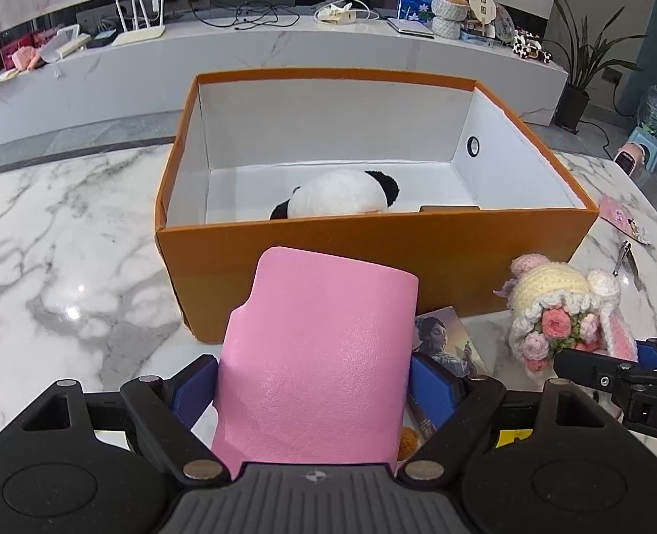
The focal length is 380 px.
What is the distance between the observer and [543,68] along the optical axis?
4.187 ft

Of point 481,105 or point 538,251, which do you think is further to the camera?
point 481,105

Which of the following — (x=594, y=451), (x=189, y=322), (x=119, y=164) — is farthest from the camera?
(x=119, y=164)

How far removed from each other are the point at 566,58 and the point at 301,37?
1.30 metres

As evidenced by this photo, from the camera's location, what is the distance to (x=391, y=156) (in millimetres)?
416

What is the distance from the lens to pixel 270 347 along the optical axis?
0.14 m

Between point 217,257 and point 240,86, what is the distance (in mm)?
210

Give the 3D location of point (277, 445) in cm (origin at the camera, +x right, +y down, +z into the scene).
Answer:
(-1.7, 6.2, 12.0)

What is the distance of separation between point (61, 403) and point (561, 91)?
6.321ft

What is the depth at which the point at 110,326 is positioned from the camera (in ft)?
0.86

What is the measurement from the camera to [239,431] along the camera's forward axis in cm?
12.4

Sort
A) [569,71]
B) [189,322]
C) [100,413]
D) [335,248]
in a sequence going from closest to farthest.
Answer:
[100,413]
[335,248]
[189,322]
[569,71]

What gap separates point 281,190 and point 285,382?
0.905 feet

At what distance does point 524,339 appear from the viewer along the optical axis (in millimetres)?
197

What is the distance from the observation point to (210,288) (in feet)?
0.70

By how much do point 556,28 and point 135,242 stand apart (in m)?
2.03

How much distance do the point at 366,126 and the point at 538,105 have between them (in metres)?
1.52

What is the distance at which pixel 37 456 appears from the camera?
0.168ft

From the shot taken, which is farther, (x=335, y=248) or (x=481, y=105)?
(x=481, y=105)

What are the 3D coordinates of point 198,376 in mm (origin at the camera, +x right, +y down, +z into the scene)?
(-43, 37, 118)

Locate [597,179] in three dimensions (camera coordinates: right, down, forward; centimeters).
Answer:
(43.2, -14.0, 48.2)

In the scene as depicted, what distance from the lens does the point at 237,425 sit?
125mm

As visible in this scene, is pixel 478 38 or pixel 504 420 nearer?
pixel 504 420
